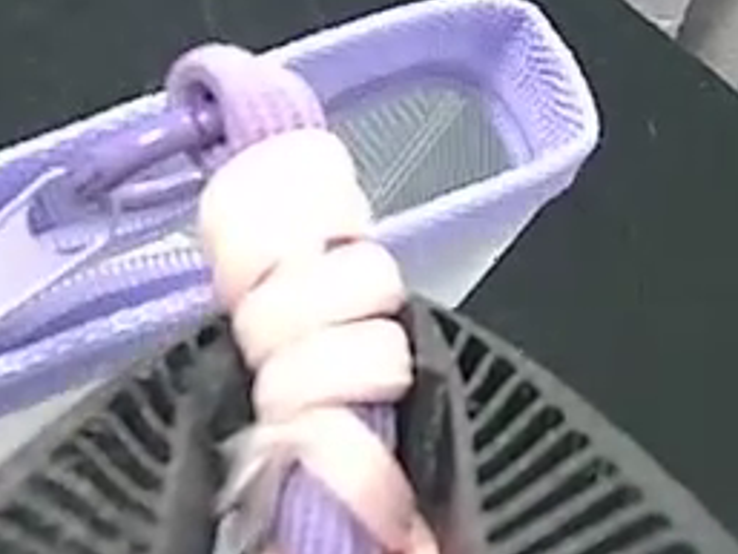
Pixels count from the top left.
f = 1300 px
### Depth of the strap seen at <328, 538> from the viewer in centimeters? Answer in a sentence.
In camera coordinates, the strap seen at <328, 538> has a depth of 11.5 centimeters.

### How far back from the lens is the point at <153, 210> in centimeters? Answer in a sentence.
By my estimate, the point at <153, 210> is 14.8 centimeters from the camera.

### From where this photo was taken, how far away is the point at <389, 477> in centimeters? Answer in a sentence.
The image puts the point at <389, 477> at a depth of 11.7 centimeters.

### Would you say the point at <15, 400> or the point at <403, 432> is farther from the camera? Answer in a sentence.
Of the pair the point at <15, 400> and the point at <403, 432>, the one farther out is the point at <15, 400>.

